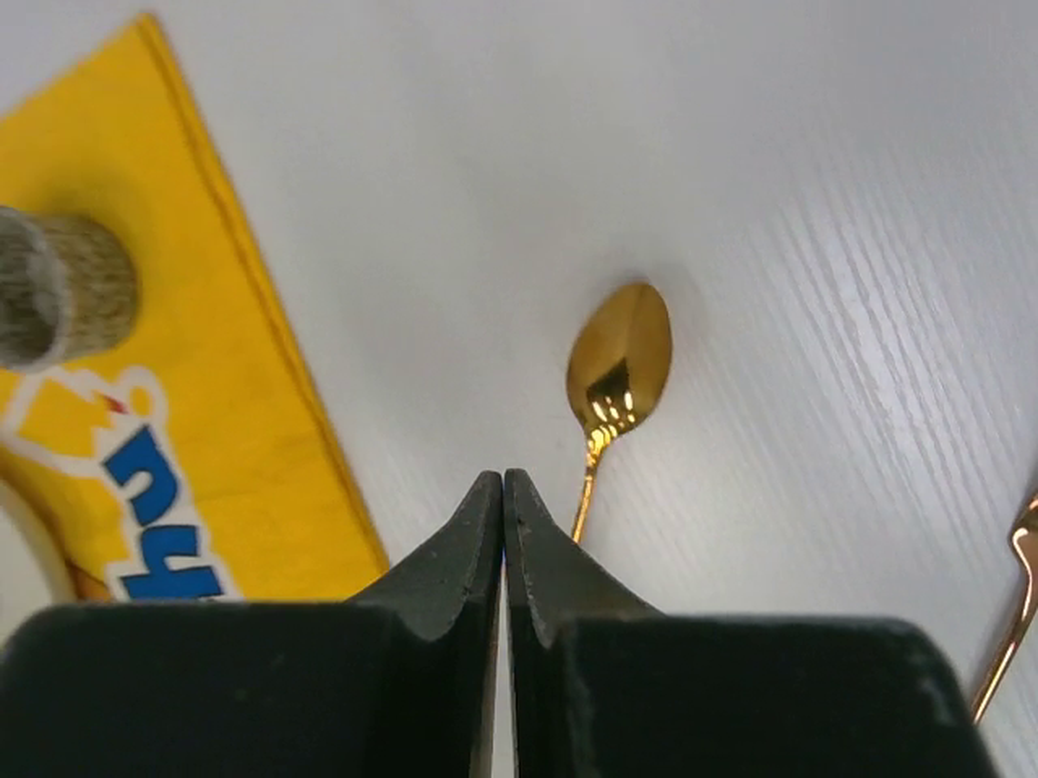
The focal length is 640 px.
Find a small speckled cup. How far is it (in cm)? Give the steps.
Position in the image: (67, 271)
Edges: (68, 216), (68, 359)
Size in the image = 359 − 216 = 143 px
Physical size ≈ 6.3 cm
Distance from the camera = focal length × physical size / size in the image = 640 × 6.3 / 143 = 28.2 cm
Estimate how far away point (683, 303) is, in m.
0.231
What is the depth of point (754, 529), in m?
0.242
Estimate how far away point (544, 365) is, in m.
0.251
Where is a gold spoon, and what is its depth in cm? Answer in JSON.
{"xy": [618, 371], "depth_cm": 22.5}
